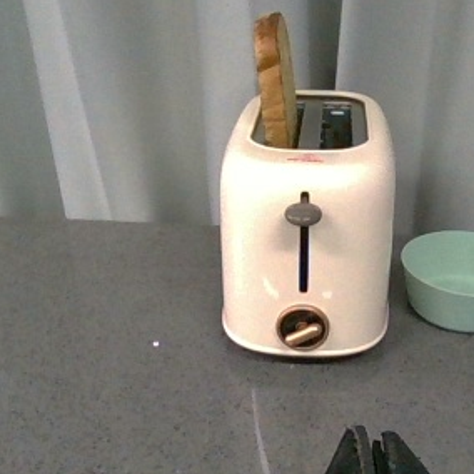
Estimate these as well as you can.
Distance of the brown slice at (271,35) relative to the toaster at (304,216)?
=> ~15.2 centimeters
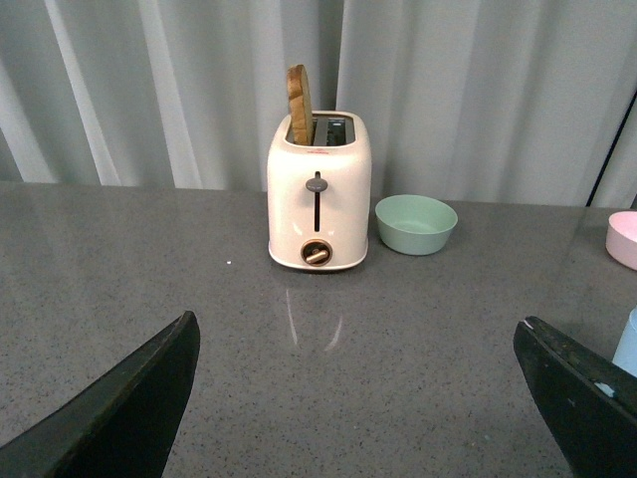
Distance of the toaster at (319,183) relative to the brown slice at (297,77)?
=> ~14.9 centimeters
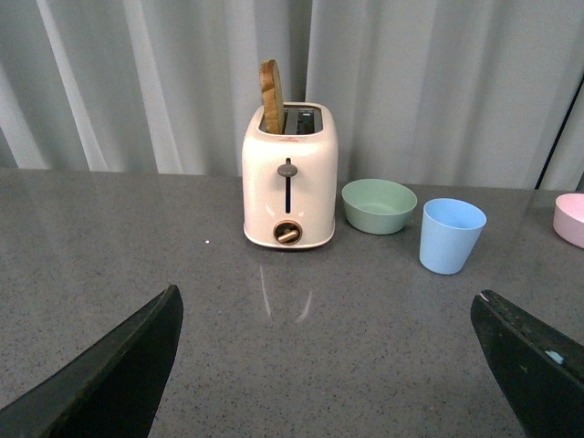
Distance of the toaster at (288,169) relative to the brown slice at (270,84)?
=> ~13.1 centimeters
